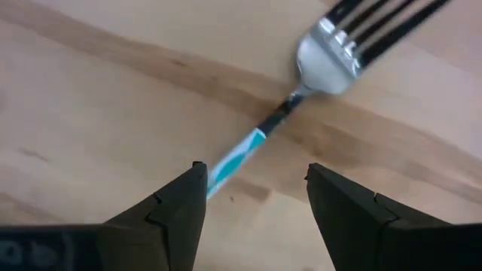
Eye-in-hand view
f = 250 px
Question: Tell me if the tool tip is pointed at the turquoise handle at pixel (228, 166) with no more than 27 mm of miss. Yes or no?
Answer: Yes.

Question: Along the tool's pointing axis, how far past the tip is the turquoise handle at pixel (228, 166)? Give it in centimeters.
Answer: 1.4 cm.

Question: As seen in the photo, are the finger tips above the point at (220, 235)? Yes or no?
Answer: Yes.

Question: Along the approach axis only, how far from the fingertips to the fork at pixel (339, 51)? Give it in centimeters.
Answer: 1.5 cm.

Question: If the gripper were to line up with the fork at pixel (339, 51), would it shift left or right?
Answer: Right.

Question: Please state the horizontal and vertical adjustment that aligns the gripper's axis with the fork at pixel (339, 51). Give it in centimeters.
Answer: Right 3.2 cm, up 5.3 cm.

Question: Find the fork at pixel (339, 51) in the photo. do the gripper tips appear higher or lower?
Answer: Lower.

